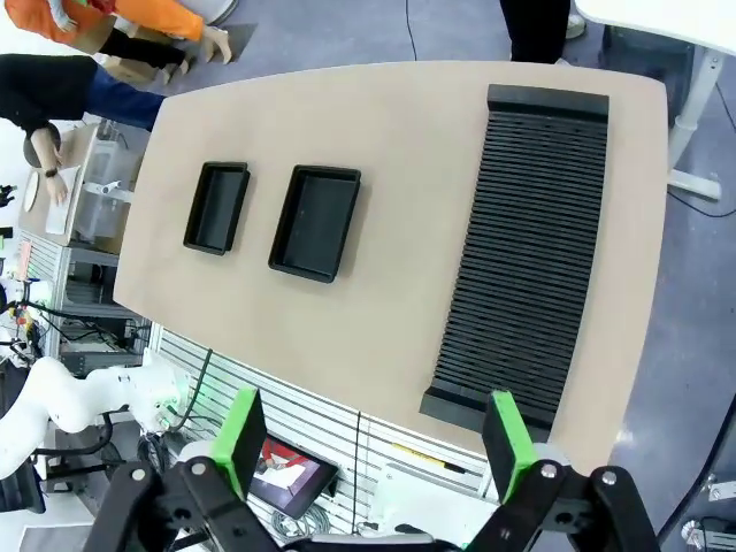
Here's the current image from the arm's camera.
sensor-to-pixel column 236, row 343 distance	76.8 centimeters.
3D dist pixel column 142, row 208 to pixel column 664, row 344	165.8 centimeters.
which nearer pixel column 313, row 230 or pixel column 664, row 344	Pixel column 313, row 230.
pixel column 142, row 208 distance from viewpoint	97.5 centimeters.
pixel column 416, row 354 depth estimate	60.0 centimeters.
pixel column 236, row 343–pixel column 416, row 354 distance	36.9 centimeters.
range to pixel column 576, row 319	48.5 centimeters.
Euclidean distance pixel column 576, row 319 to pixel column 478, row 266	15.2 centimeters.
